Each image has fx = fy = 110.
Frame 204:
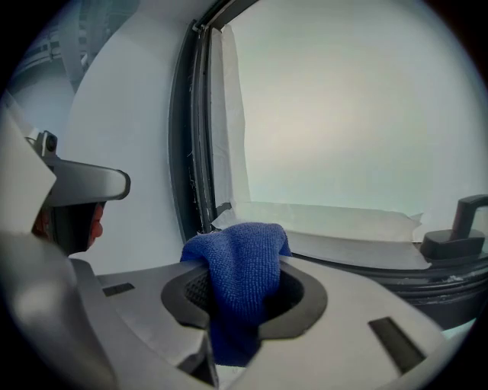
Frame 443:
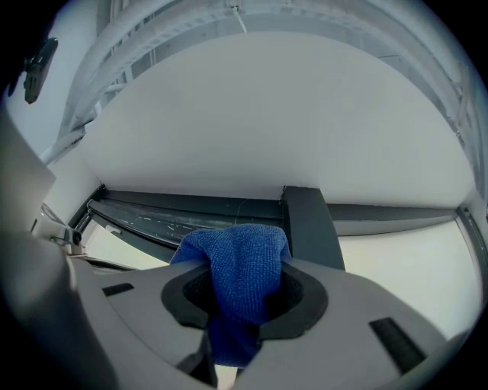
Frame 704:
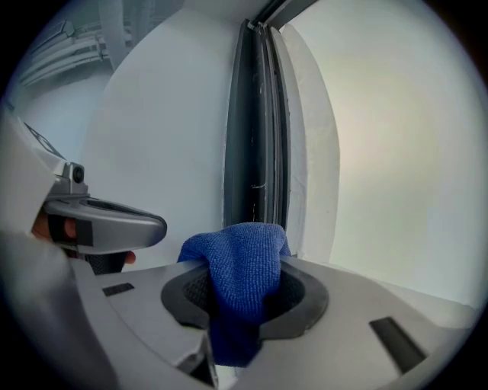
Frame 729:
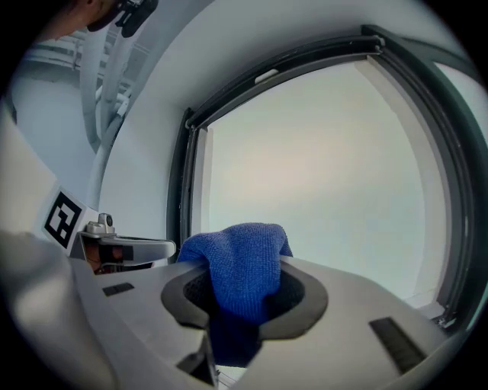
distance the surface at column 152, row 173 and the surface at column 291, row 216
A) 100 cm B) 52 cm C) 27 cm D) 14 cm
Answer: B) 52 cm
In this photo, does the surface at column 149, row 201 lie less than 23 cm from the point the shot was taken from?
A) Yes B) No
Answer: B) No
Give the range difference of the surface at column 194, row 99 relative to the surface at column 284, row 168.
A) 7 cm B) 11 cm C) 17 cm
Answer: C) 17 cm
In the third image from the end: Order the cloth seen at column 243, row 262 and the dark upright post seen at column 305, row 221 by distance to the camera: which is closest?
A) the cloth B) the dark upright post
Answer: A) the cloth
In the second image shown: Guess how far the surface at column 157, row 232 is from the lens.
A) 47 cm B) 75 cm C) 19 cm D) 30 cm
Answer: C) 19 cm
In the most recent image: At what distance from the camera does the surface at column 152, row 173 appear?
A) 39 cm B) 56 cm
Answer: A) 39 cm
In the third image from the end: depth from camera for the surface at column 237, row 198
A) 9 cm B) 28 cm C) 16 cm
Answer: B) 28 cm
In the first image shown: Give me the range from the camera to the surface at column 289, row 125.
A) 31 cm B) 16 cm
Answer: B) 16 cm
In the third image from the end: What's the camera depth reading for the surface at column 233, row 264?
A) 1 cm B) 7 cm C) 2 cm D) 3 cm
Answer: B) 7 cm
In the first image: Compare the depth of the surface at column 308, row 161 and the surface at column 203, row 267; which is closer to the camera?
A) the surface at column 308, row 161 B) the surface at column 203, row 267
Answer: B) the surface at column 203, row 267
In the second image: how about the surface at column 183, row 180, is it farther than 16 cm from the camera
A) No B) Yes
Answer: B) Yes
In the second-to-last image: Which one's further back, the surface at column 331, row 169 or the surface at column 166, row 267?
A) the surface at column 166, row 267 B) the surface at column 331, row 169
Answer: B) the surface at column 331, row 169
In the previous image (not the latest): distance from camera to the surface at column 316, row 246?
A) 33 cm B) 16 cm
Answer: B) 16 cm
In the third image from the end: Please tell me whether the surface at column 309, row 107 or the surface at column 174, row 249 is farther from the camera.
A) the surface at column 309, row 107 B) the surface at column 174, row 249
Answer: B) the surface at column 174, row 249
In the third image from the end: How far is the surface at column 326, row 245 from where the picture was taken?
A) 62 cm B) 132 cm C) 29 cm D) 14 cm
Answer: D) 14 cm
